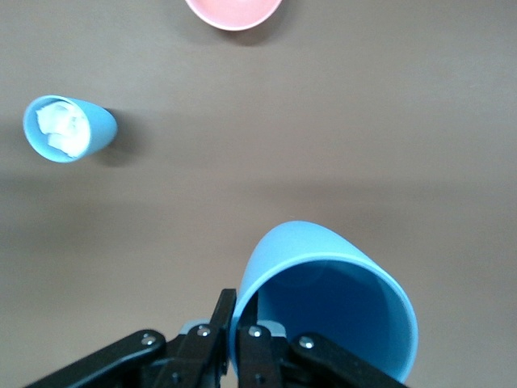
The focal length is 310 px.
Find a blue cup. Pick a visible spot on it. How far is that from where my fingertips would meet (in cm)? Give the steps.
Where the fingertips would meet: at (240, 309), depth: about 16.4 cm
Blue cup: at (101, 121), depth: about 41.6 cm
Ahead = object depth - fingertip depth = 41.6 - 16.4 = 25.2 cm
Right of the fingertips: about -20.2 cm
Down from the fingertips: about -15.8 cm
Total distance = sqrt(ahead^2 + right^2 + down^2) = sqrt(25.2^2 + (-20.2)^2 + (-15.8)^2) = 36.0 cm
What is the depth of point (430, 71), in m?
0.46
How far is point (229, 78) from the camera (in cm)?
46.1
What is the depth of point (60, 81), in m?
0.46
